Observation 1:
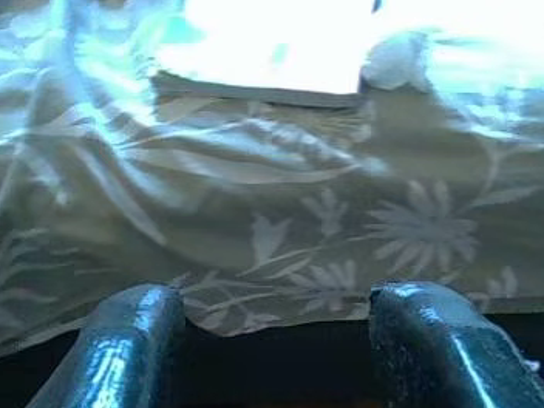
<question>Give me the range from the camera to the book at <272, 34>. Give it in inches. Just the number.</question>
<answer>18.8</answer>
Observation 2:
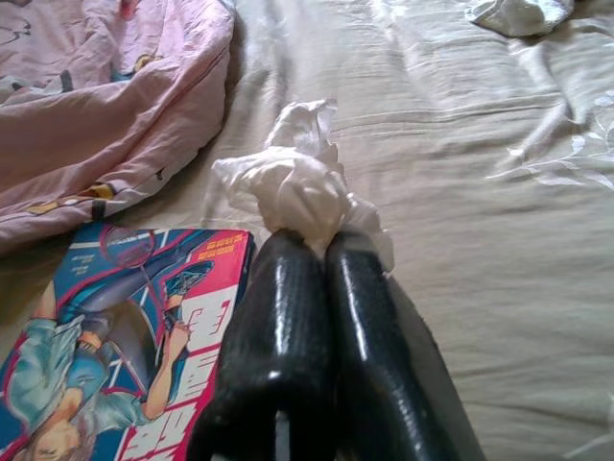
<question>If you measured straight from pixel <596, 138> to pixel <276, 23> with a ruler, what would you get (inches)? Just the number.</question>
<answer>16.8</answer>
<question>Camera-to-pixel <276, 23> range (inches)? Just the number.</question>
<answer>21.6</answer>
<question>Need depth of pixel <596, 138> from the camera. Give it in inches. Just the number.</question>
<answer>14.9</answer>
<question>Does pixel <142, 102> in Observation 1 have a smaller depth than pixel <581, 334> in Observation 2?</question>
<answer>Nope</answer>
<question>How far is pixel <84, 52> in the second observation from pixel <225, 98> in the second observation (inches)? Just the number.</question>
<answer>7.2</answer>
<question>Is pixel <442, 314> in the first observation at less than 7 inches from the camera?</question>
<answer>Yep</answer>
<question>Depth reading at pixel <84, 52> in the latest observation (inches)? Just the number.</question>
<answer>17.8</answer>
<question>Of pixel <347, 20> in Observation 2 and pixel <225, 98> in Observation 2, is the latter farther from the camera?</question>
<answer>Nope</answer>
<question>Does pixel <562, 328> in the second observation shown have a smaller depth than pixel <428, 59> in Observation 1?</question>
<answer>Yep</answer>
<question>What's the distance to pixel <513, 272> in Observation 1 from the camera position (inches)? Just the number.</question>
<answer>19.3</answer>
